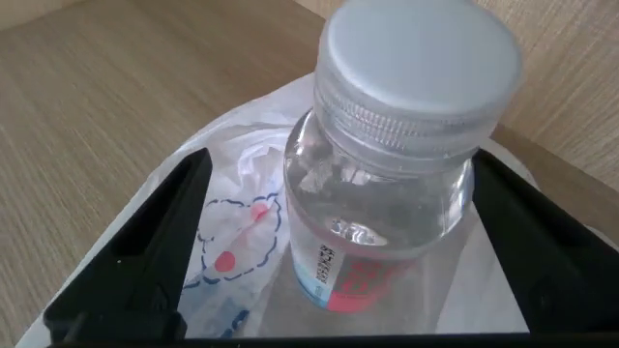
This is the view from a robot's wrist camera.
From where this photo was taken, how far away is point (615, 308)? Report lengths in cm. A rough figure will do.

It's roughly 6 cm from the lens.

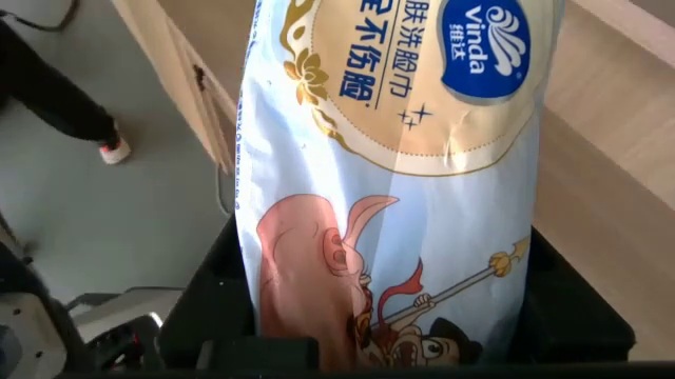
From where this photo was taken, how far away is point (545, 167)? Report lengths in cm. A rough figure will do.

It's roughly 58 cm from the lens.

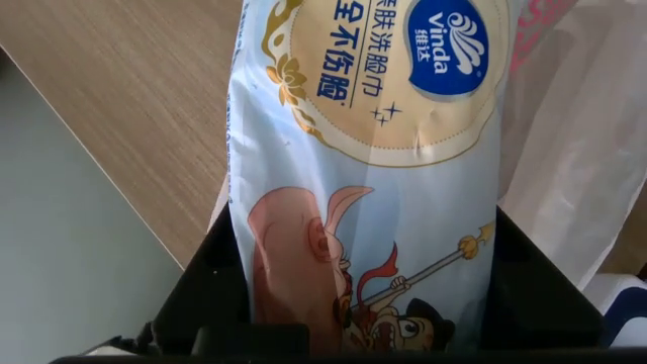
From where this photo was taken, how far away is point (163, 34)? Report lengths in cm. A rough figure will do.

It's roughly 30 cm from the lens.

